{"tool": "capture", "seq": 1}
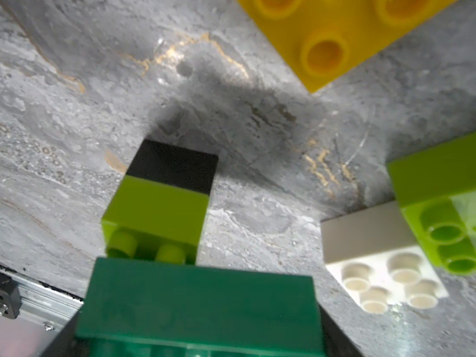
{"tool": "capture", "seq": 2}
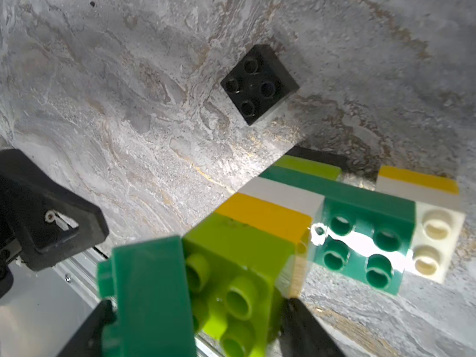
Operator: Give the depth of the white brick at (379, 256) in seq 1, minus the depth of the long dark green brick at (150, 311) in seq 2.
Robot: 2.5 centimeters.
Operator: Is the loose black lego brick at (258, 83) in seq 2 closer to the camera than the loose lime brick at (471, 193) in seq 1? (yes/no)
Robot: No.
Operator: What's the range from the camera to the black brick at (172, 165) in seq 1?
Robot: 10.7 centimeters.
